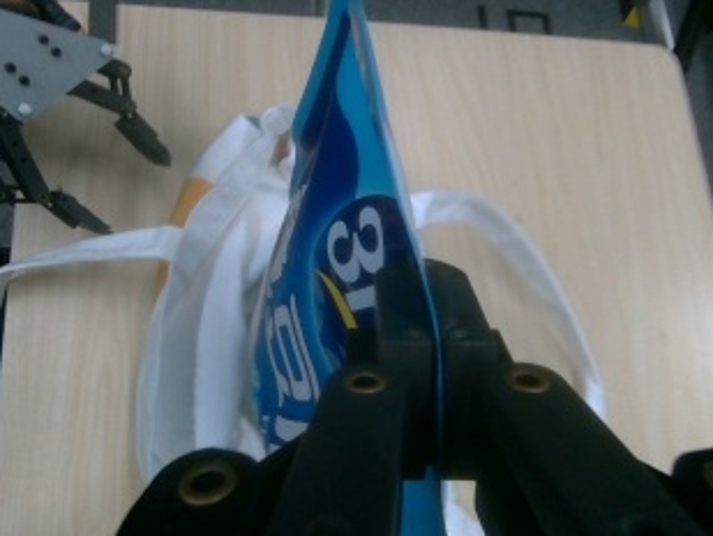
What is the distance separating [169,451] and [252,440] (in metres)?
0.049

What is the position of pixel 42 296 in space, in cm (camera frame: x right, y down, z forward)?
(-21.8, 2.0, 35.3)

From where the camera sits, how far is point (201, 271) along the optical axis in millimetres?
333

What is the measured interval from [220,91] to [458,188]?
0.211 metres

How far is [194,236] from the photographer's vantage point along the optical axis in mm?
320

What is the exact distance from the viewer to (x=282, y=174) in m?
0.370

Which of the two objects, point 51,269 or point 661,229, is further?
point 661,229

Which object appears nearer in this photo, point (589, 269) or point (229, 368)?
point (229, 368)

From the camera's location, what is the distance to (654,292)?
430 millimetres

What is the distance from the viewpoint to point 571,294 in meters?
0.417

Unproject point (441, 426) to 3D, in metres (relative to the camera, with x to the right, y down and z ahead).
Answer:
(0.014, 0.025, 0.080)

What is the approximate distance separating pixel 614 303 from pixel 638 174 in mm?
128

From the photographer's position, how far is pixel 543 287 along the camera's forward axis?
14.99 inches

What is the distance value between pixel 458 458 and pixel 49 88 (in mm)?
264

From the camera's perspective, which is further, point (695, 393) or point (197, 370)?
point (695, 393)

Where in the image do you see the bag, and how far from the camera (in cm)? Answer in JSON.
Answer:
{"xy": [215, 301], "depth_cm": 32.3}

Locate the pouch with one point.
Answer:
[342, 206]

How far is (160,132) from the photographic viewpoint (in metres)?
0.394

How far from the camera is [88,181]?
377 mm
